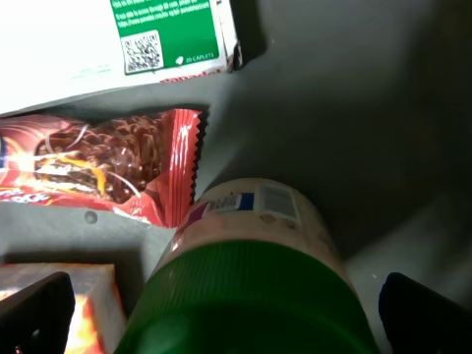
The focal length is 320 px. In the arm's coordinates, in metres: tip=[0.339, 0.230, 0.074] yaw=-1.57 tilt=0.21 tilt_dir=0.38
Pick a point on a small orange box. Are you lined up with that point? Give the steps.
Small orange box: pixel (90, 286)
Where the gripper would land: (232, 222)
Error right in the image ≈ -0.060 m
Error up in the image ≈ -0.026 m
Image right, in the arm's axes = (cos(yaw), sin(yaw)) = (cos(-1.57), sin(-1.57)) = (0.001, -1.000)
Image up, in the arm's axes = (-sin(yaw), cos(yaw)) = (1.000, 0.001)
Move = error right * image right + error up * image up = -0.060 * (0.001, -1.000) + (-0.026) * (1.000, 0.001) = (-0.026, 0.060) m
Target = tip + move = (0.339, 0.230) + (-0.026, 0.060) = (0.313, 0.290) m
Length of the move = sqrt((-0.026)^2 + 0.060^2) = 0.065 m
Lined up (within 0.02 m)? 0.065 >= 0.02, so no
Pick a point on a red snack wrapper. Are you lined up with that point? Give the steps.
Red snack wrapper: pixel (57, 167)
Where the gripper would land: (232, 222)
Error right in the image ≈ -0.069 m
Error up in the image ≈ 0.027 m
Image right, in the arm's axes = (cos(yaw), sin(yaw)) = (cos(-1.57), sin(-1.57)) = (0.001, -1.000)
Image up, in the arm's axes = (-sin(yaw), cos(yaw)) = (1.000, 0.001)
Move = error right * image right + error up * image up = -0.069 * (0.001, -1.000) + 0.027 * (1.000, 0.001) = (0.027, 0.069) m
Target = tip + move = (0.339, 0.230) + (0.027, 0.069) = (0.366, 0.299) m
Length of the move = sqrt(0.027^2 + 0.069^2) = 0.074 m
Lined up (within 0.02 m)? 0.074 >= 0.02, so no
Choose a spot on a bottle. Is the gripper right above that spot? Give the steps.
Bottle: pixel (253, 226)
Where the gripper would land: (232, 222)
Error right in the image ≈ 0.009 m
Error up in the image ≈ 0.022 m
Image right, in the arm's axes = (cos(yaw), sin(yaw)) = (cos(-1.57), sin(-1.57)) = (0.001, -1.000)
Image up, in the arm's axes = (-sin(yaw), cos(yaw)) = (1.000, 0.001)
Move = error right * image right + error up * image up = 0.009 * (0.001, -1.000) + 0.022 * (1.000, 0.001) = (0.022, -0.009) m
Target = tip + move = (0.339, 0.230) + (0.022, -0.009) = (0.361, 0.221) m
Length of the move = sqrt(0.022^2 + (-0.009)^2) = 0.024 m
Lined up (within 0.02 m)? 0.024 >= 0.02, so no
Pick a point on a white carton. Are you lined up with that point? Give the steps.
White carton: pixel (57, 49)
Where the gripper would land: (232, 222)
Error right in the image ≈ -0.063 m
Error up in the image ≈ 0.071 m
Image right, in the arm's axes = (cos(yaw), sin(yaw)) = (cos(-1.57), sin(-1.57)) = (0.001, -1.000)
Image up, in the arm's axes = (-sin(yaw), cos(yaw)) = (1.000, 0.001)
Move = error right * image right + error up * image up = -0.063 * (0.001, -1.000) + 0.071 * (1.000, 0.001) = (0.071, 0.063) m
Target = tip + move = (0.339, 0.230) + (0.071, 0.063) = (0.410, 0.293) m
Length of the move = sqrt(0.071^2 + 0.063^2) = 0.095 m
Lined up (within 0.02 m)? 0.095 >= 0.02, so no
